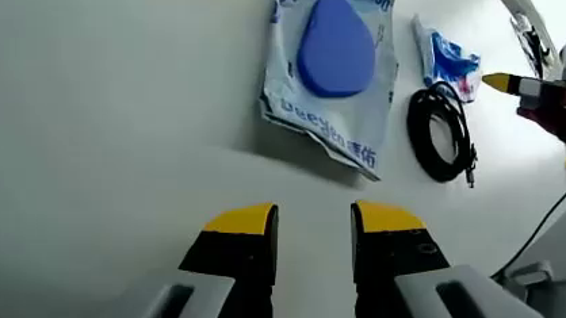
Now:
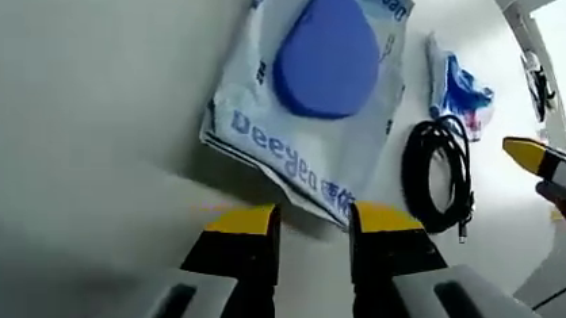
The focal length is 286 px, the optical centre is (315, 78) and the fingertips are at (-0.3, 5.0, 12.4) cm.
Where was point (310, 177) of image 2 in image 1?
[339, 139]
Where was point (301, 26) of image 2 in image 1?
[310, 30]
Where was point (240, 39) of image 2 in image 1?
[270, 47]
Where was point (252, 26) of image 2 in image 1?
[277, 36]
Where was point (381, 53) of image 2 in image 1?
[375, 40]
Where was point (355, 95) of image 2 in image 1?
[361, 76]
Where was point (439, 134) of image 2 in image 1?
[434, 99]
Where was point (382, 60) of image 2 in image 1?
[377, 45]
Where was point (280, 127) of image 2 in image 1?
[311, 107]
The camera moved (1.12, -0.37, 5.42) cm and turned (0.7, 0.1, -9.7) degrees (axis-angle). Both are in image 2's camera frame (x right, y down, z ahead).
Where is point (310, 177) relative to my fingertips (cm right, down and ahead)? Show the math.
Match in image 1: (339, 139)
Lens distortion: too large to triangulate
Depth by eye ≈ 13.5 cm
Right of the camera ≈ -0.2 cm
Down from the camera ≈ 4.9 cm
From the fingertips = (right, down, depth) - fingertips = (-0.2, 4.9, 13.5) - (-0.3, 5.0, 12.4) = (0.1, -0.1, 1.1) cm
Is that point where the fingertips would close? maybe
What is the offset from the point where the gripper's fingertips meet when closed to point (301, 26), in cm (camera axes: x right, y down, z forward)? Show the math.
Match in image 1: (310, 30)
Lens distortion: too large to triangulate
Depth by eye ≈ 17.9 cm
Right of the camera = (x - centre x) × depth / focal length = (301 - 315) × 17.9 / 286 = -0.9 cm
Down from the camera = (y - centre y) × depth / focal length = (26 - 78) × 17.9 / 286 = -3.3 cm
From the fingertips = (right, down, depth) - fingertips = (-0.9, -3.3, 17.9) - (-0.3, 5.0, 12.4) = (-0.6, -8.3, 5.5) cm
Is that point where the fingertips would close? no
